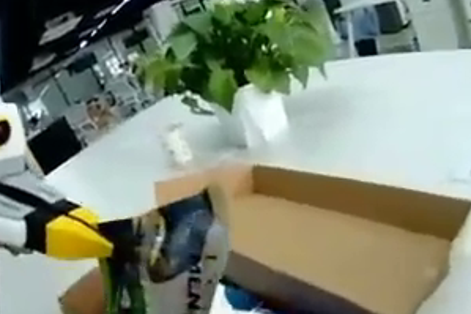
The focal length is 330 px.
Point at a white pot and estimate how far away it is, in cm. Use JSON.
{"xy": [255, 120], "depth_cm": 65.2}
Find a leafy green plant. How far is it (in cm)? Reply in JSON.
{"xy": [263, 43], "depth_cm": 56.7}
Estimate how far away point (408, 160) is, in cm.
39.8
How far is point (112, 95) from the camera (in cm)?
539.6
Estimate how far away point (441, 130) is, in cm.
41.2
